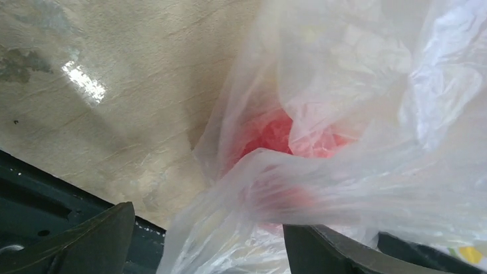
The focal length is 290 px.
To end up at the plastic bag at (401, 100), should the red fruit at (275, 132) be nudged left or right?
right
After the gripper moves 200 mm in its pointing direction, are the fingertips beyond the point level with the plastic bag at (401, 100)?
Yep
